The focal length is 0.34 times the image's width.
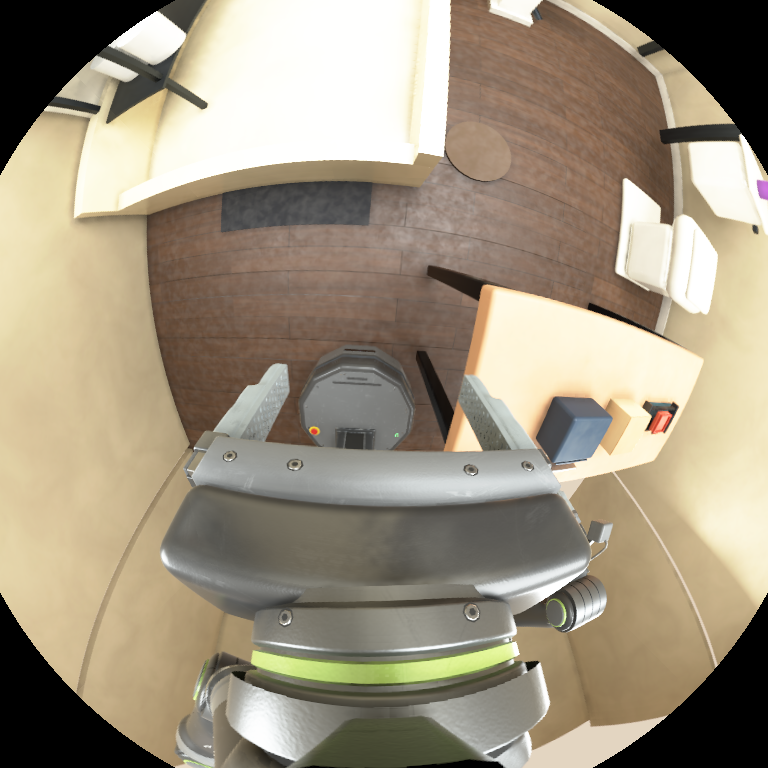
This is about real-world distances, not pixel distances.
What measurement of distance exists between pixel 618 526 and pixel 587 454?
6.626ft

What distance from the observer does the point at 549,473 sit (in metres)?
0.070

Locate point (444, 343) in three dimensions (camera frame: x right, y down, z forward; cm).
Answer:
(29.5, -19.7, 125.1)

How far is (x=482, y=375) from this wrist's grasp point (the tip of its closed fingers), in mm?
347

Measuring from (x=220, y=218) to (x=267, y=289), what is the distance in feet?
1.474

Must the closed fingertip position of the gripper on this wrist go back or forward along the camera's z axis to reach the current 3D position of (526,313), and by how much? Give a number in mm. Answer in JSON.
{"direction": "forward", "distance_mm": 238}

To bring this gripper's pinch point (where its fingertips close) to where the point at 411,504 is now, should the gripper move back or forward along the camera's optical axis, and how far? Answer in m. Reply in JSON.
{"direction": "back", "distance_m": 0.102}

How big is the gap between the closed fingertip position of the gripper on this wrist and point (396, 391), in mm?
908

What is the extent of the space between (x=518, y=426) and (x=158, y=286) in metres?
1.682

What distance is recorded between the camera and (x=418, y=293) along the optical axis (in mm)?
1131

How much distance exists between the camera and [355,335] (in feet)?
3.996

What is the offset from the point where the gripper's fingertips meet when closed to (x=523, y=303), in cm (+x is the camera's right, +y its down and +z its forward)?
(24.4, -13.7, 22.9)

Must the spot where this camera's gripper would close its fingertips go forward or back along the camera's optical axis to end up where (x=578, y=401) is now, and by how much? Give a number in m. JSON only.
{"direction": "forward", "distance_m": 0.304}

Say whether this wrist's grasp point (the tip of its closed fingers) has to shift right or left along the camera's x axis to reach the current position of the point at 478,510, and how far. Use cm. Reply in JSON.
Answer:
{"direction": "right", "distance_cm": 2.9}

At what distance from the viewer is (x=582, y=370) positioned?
0.459 meters

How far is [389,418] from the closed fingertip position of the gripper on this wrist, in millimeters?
980

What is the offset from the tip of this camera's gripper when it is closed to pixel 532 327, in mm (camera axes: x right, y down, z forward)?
(271, -101, 250)

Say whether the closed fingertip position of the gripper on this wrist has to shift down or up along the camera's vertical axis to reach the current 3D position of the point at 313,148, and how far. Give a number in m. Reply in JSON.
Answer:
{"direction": "up", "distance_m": 0.757}

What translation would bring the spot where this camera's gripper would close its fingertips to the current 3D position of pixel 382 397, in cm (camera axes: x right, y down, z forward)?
(-0.1, 5.6, 91.7)

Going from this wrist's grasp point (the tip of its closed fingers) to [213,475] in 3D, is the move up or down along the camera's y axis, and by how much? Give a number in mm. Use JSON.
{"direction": "down", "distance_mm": 26}
